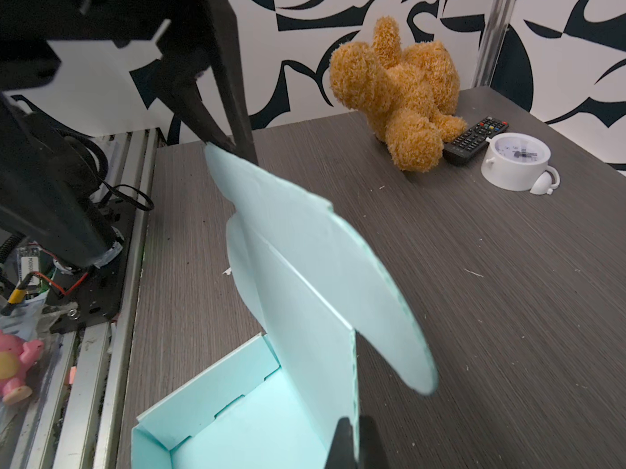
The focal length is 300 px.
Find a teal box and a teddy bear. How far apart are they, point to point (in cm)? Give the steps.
Teal box: at (230, 444), depth ≈ 23.7 cm
Teddy bear: at (400, 85), depth ≈ 47.9 cm
Offset in the image plane ≈ 43.3 cm
Depth offset = 47.9 − 23.7 = 24.2 cm
Distance = √(offset in the image plane² + depth offset²) = √(43.3² + 24.2²) = 49.6 cm
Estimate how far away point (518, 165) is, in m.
0.428
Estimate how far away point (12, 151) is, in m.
0.089
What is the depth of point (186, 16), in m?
0.155
